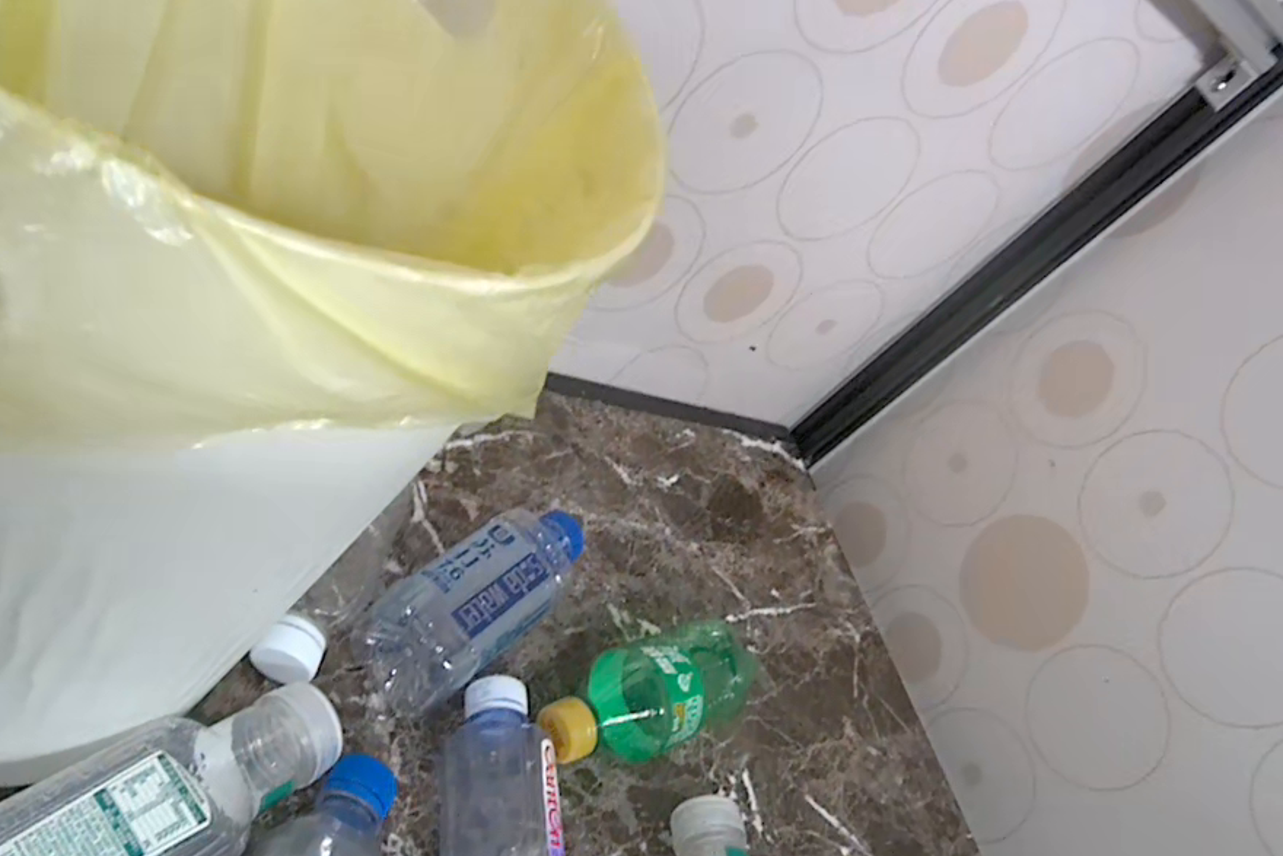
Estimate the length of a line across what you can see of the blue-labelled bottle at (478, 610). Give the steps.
True size ≈ 5.5 cm
Endpoints: (436, 561), (510, 647)
Size in pixels = √((510 - 436)² + (647 - 561)²) = 113 px
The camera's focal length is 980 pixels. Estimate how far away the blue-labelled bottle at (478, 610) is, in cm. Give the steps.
Depth = focal length × true size / size in pixels = 980 × 5.5 / 113 = 47.7 cm
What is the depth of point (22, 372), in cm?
18.1
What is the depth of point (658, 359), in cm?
80.9
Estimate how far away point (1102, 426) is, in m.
0.762
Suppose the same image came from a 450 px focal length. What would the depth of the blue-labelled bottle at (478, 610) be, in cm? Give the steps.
Depth = focal length × true size / size in pixels = 450 × 5.5 / 113 = 21.9 cm
